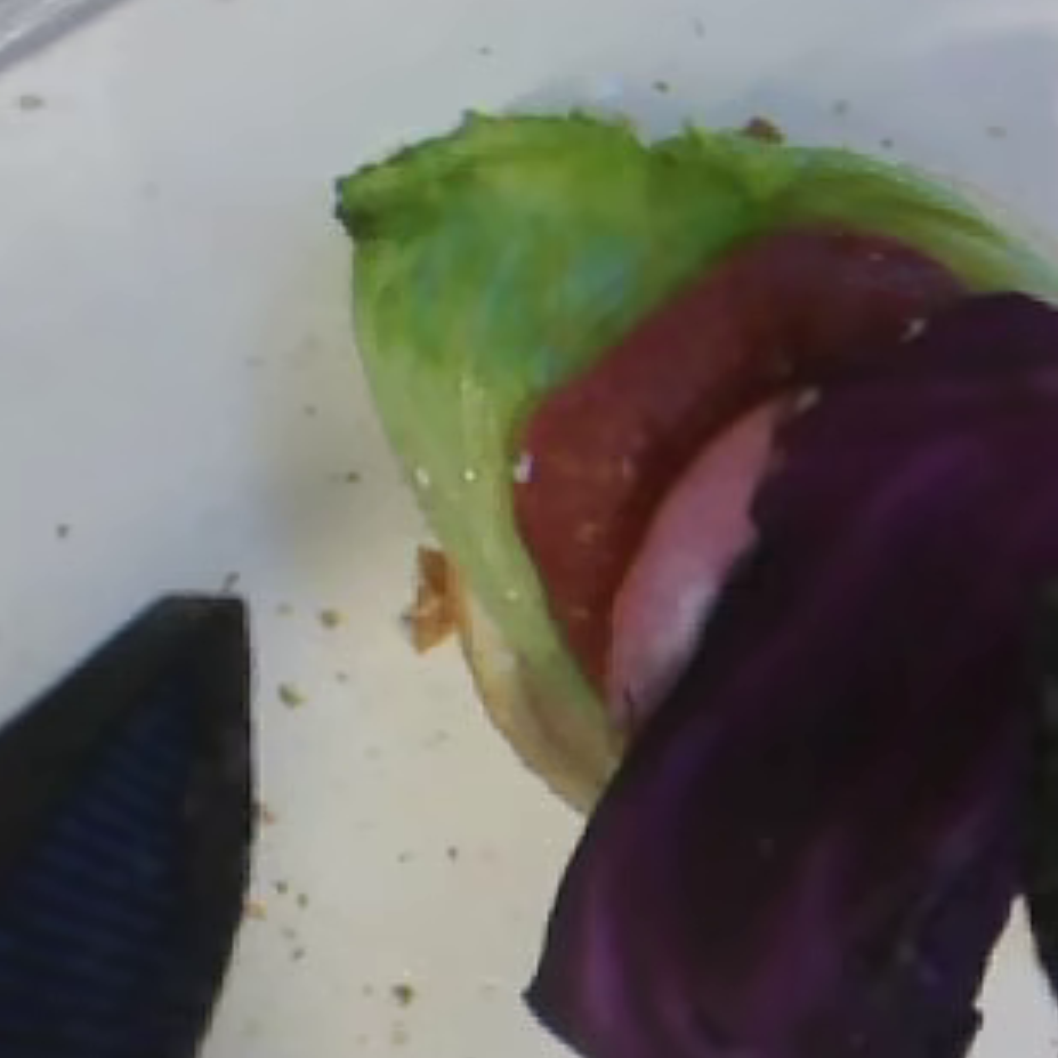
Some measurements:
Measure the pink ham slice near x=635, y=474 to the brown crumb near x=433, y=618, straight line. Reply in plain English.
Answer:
0.050 m
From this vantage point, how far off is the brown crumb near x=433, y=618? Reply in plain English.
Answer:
0.218 m, roughly.
